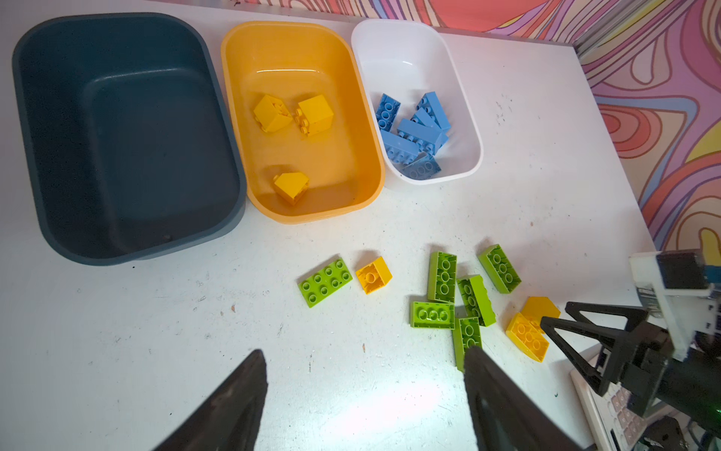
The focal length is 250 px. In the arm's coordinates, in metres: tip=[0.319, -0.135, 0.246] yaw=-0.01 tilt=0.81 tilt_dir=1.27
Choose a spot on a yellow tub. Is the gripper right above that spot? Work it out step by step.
Yellow tub: at (286, 60)
Spot straight below the gripper: (306, 324)
Error right in the picture ≈ -0.048 m
Error up in the picture ≈ 0.339 m
Picture right, in the arm's axes = (cos(yaw), sin(yaw)) = (cos(-0.01), sin(-0.01)) = (1.000, -0.010)
Picture up, in the arm's axes = (-sin(yaw), cos(yaw)) = (0.010, 1.000)
Move = error right × picture right + error up × picture up = -0.048 × (1.000, -0.010) + 0.339 × (0.010, 1.000) = (-0.045, 0.339) m
Target = tip + move = (0.319, -0.135) + (-0.045, 0.339) = (0.274, 0.204) m
Distance to move = √((-0.045)² + 0.339²) = 0.342 m
Lined up (within 0.02 m)? 0.342 ≥ 0.02, so no
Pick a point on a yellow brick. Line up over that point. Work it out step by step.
Yellow brick: at (291, 182)
Spot straight below the gripper: (306, 324)
Error right in the picture ≈ -0.030 m
Error up in the picture ≈ 0.157 m
Picture right, in the arm's axes = (cos(yaw), sin(yaw)) = (cos(-0.01), sin(-0.01)) = (1.000, -0.010)
Picture up, in the arm's axes = (-sin(yaw), cos(yaw)) = (0.010, 1.000)
Move = error right × picture right + error up × picture up = -0.030 × (1.000, -0.010) + 0.157 × (0.010, 1.000) = (-0.028, 0.157) m
Target = tip + move = (0.319, -0.135) + (-0.028, 0.157) = (0.291, 0.022) m
Distance to move = √((-0.028)² + 0.157²) = 0.159 m
Lined up to begin with (within 0.02 m)? 0.159 ≥ 0.02, so no
